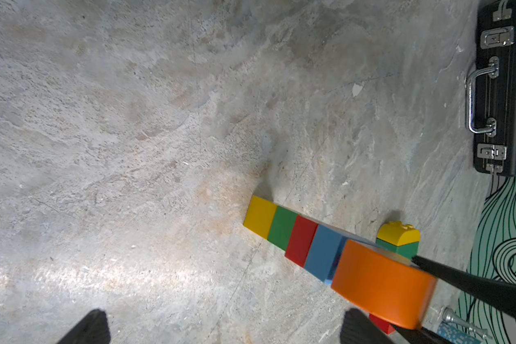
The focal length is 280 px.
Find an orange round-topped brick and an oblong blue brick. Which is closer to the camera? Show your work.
Orange round-topped brick: pixel (377, 279), depth: about 16.0 cm
Oblong blue brick: pixel (328, 242), depth: about 18.5 cm
Depths: 16.0 < 18.5
Closer to the camera: orange round-topped brick
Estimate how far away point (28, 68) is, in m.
0.177
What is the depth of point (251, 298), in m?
0.306
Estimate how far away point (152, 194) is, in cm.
23.1
